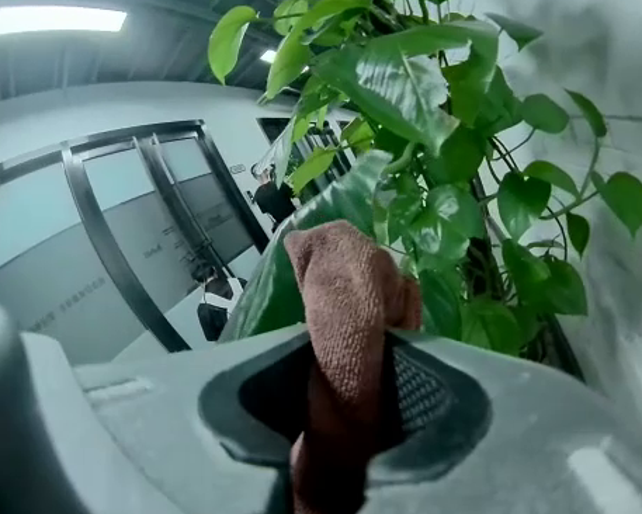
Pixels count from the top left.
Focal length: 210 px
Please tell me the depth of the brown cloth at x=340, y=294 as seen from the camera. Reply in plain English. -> The brown cloth at x=340, y=294 sits about 0.09 meters away.
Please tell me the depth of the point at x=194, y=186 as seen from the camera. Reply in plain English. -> The point at x=194, y=186 sits about 2.22 meters away.
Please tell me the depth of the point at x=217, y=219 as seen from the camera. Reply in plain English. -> The point at x=217, y=219 sits about 2.39 meters away.
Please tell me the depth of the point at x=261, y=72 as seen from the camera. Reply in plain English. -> The point at x=261, y=72 sits about 2.69 meters away.
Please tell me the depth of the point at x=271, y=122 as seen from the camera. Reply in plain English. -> The point at x=271, y=122 sits about 3.31 meters away.
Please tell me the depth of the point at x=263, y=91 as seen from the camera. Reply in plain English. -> The point at x=263, y=91 sits about 3.24 meters away.
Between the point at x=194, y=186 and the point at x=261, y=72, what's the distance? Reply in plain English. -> Straight line: 2.29 meters.
